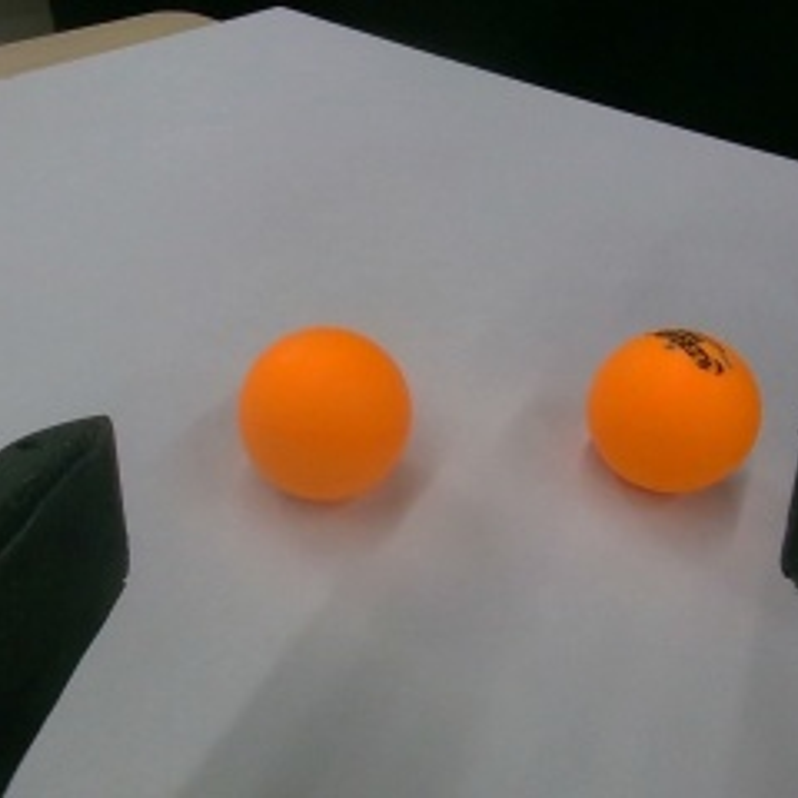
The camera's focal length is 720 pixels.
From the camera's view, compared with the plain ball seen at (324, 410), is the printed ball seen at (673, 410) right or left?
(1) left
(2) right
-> 2
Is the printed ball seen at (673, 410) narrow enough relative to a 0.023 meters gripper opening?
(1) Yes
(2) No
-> 2
